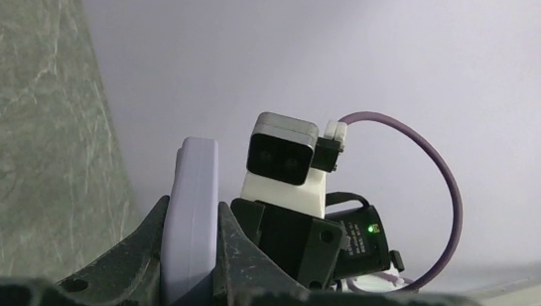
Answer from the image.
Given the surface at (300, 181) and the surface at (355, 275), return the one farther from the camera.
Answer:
surface at (355, 275)
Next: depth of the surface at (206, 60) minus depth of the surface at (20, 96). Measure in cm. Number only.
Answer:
31.5
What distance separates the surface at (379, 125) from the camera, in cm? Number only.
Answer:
83.9
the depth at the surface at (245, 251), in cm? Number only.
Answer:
9.6
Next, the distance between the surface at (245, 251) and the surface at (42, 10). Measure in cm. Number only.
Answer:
62.6
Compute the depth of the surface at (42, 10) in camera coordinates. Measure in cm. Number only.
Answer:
58.1
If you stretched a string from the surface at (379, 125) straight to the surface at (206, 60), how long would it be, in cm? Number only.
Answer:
34.7
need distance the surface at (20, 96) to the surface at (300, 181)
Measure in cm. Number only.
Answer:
37.6
